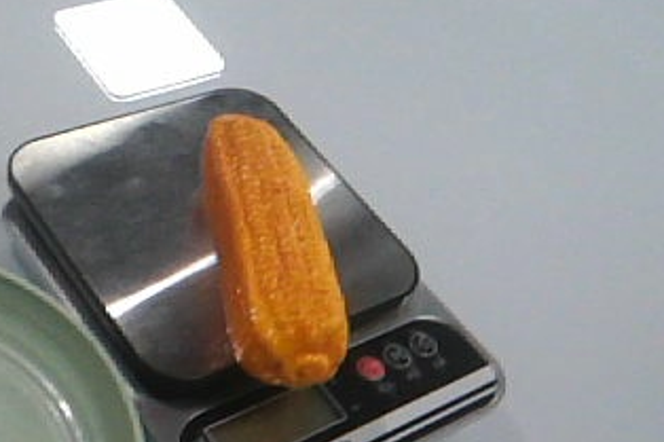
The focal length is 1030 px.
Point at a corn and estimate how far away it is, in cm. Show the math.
Position in the image: (280, 280)
Edges: (218, 259), (326, 238)
Size in the image = √((326 − 218)² + (259 − 238)²) = 110 px
Actual size ≈ 4.1 cm
Distance = focal length × actual size / size in the image = 1030 × 4.1 / 110 = 38.4 cm
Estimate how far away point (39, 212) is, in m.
0.416
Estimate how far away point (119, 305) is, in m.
0.394
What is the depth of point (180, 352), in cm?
38.5
